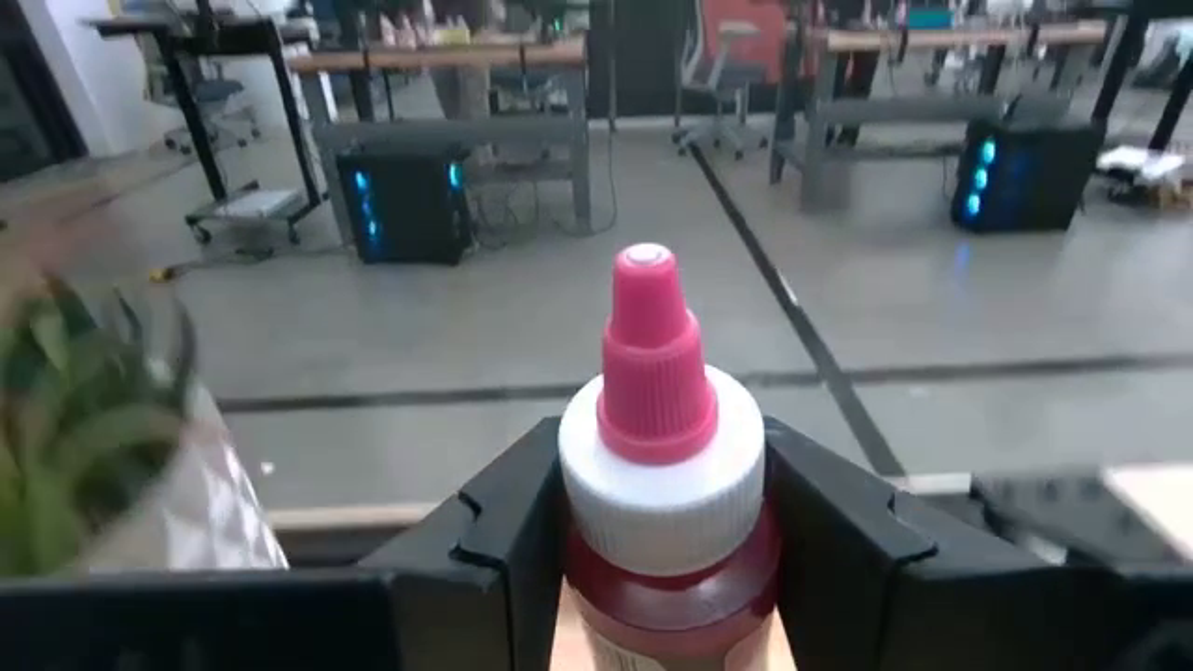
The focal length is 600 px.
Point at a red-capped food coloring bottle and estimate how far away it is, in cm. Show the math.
Location: (673, 539)
Edges: (562, 465), (763, 453)
Size in the image = √((763 - 562)² + (465 - 453)²) = 201 px
Physical size ≈ 2.5 cm
Distance from the camera = focal length × physical size / size in the image = 600 × 2.5 / 201 = 7.5 cm
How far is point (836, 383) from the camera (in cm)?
178.9
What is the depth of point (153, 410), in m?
0.150
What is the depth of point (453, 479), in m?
1.567
